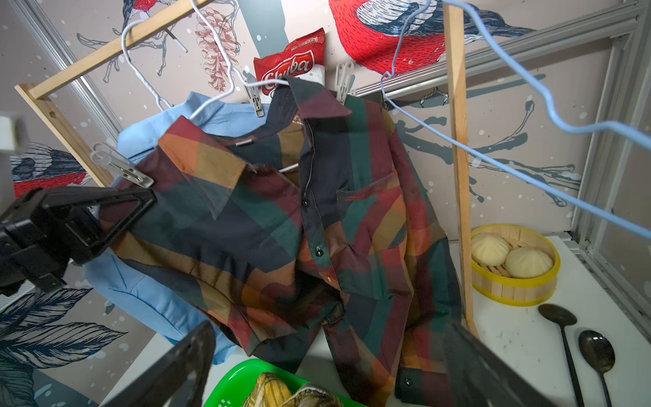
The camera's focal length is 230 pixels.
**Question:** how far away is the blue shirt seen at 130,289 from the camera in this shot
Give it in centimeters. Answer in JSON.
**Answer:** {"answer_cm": 33.5}

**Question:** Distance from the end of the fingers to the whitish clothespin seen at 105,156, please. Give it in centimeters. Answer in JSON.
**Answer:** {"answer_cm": 27.1}

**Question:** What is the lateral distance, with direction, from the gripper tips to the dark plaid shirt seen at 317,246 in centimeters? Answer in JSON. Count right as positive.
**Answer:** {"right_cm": -1.7}

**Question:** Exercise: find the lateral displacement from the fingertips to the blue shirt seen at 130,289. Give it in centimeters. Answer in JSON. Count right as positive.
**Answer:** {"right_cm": -29.2}

